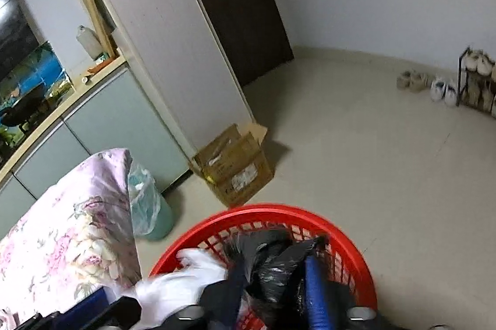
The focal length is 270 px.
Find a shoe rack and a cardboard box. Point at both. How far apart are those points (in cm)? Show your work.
Shoe rack: at (466, 77), depth ≈ 108.7 cm
Cardboard box: at (233, 165), depth ≈ 108.5 cm
Difference across the image ≈ 129.4 cm
Depth difference = 108.7 − 108.5 = 0.2 cm
Distance = √(difference across the image² + depth difference²) = √(129.4² + 0.2²) = 129.4 cm
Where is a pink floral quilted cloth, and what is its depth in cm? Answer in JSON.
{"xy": [71, 244], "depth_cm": 28.0}
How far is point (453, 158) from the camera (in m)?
0.997
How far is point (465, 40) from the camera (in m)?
1.057
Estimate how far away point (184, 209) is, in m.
1.302
